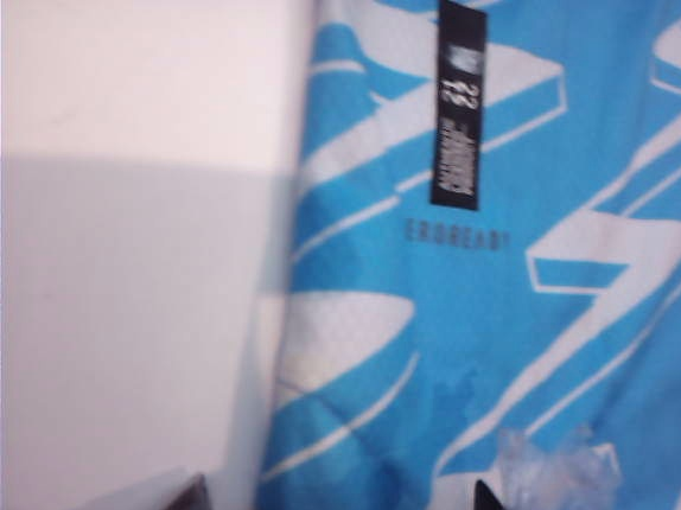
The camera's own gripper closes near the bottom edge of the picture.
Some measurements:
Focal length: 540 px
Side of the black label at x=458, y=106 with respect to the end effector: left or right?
Right
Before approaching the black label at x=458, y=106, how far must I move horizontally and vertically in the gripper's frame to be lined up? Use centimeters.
2.6 cm right / 5.3 cm up
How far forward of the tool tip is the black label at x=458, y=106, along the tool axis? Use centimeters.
7.6 cm
